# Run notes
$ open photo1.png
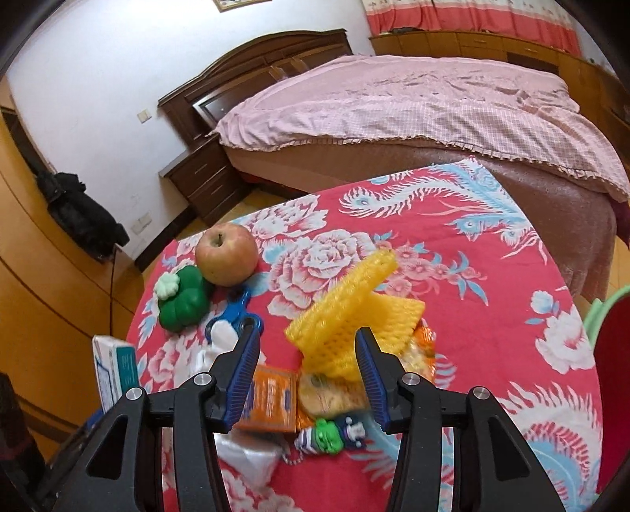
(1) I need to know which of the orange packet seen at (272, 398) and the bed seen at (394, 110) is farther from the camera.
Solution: The bed
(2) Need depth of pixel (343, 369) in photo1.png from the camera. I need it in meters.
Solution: 0.136 m
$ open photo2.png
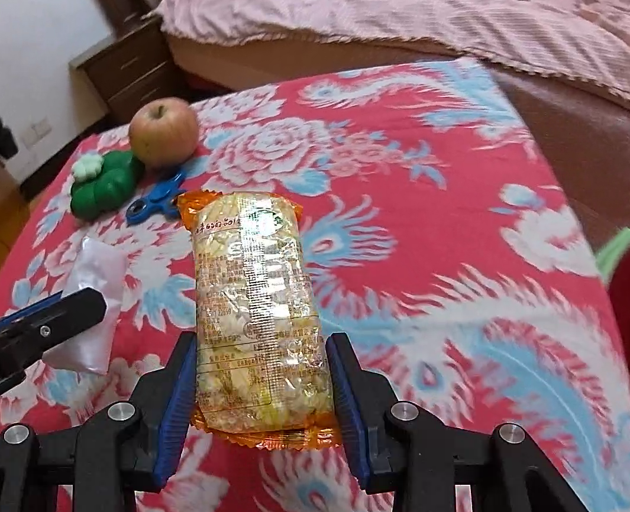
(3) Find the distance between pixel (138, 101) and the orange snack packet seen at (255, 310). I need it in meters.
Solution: 1.710 m
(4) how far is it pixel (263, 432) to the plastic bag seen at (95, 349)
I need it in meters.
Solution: 0.103 m
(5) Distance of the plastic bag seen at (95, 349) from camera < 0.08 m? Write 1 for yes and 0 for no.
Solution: 0
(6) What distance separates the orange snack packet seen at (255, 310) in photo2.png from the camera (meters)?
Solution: 0.113 m
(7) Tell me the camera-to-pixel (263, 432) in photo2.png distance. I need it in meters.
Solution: 0.101 m
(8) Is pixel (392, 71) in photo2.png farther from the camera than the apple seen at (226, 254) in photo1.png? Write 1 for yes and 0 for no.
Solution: 1
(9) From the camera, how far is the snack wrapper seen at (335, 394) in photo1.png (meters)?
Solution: 0.142 m
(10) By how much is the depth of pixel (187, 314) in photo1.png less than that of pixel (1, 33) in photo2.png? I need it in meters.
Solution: 0.752 m
